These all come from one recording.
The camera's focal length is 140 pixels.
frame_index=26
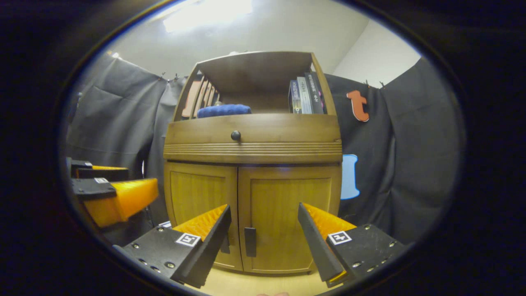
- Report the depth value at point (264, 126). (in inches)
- 13.1 inches
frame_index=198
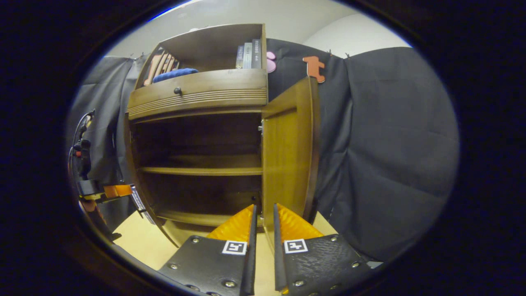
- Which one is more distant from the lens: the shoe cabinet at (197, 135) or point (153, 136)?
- The shoe cabinet at (197, 135)
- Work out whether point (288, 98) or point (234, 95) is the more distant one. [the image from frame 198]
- Point (234, 95)
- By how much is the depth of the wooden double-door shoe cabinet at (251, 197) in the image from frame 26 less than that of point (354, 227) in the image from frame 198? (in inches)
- 15.4 inches
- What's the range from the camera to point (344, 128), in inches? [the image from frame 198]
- 33.6 inches
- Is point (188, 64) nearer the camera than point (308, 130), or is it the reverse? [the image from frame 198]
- Point (308, 130)
